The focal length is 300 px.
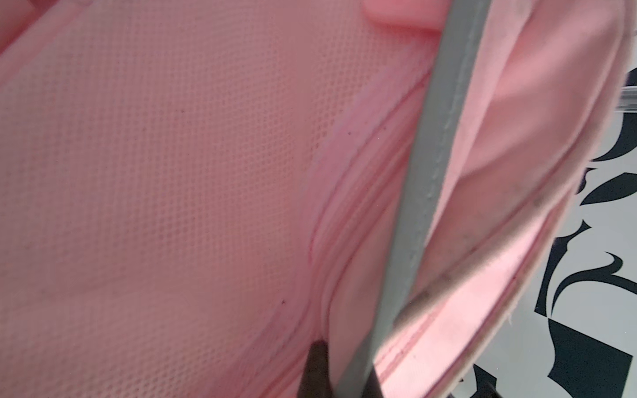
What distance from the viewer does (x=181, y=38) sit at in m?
0.08

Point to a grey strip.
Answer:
(434, 158)

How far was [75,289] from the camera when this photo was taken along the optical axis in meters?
0.08

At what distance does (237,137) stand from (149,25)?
0.113 ft

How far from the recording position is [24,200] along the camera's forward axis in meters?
0.07

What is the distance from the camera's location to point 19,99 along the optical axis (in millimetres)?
73

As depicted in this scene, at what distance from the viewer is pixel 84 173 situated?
0.253 feet

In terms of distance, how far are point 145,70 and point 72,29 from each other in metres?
0.02

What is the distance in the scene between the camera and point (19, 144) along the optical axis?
74mm

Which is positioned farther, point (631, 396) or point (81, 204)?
point (631, 396)

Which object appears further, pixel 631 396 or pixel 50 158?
pixel 631 396

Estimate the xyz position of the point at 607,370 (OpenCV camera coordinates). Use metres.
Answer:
(0.551, 0.307, 0.541)

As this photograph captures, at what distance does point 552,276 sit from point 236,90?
795 mm

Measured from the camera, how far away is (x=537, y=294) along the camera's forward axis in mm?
645

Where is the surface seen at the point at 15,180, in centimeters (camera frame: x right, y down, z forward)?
(-7.0, -0.4, 7.4)

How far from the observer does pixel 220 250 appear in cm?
8.8

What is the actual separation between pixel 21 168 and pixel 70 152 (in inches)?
0.40
